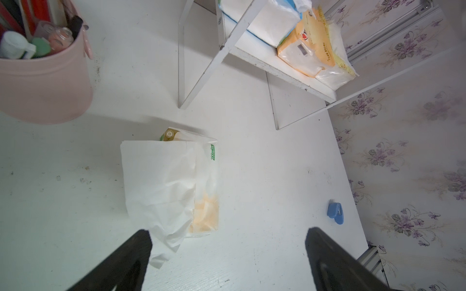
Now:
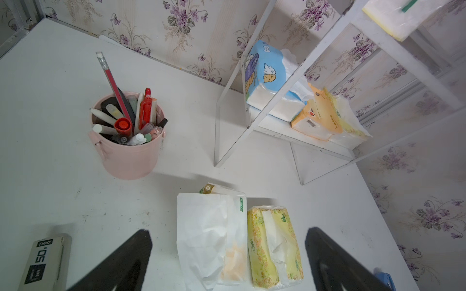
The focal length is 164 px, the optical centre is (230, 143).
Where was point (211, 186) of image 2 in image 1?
[174, 131]
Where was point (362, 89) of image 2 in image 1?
[350, 23]
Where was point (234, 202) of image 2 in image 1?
[203, 150]
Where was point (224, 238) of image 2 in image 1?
[193, 190]
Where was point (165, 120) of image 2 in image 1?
[78, 19]
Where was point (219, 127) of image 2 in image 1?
[183, 57]
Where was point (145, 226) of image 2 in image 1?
[85, 184]
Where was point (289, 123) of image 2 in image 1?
[275, 49]
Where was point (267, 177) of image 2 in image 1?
[242, 121]
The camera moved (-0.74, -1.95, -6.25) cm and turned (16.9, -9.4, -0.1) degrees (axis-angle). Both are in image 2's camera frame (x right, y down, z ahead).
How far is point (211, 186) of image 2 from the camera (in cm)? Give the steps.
Same point in image 1: (174, 131)
Lens distortion: small
Corrected for the turn = (174, 131) rotated by (-16.9, 9.4, 0.1) degrees = (202, 180)
Shift in x = 202 - 211 = -9 px, too small to triangulate
Estimated depth ≈ 31.1 cm
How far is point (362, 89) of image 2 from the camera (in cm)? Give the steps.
Same point in image 1: (350, 23)
Lens distortion: small, but non-square pixels can throw off triangulation
Estimated depth ≈ 66.5 cm
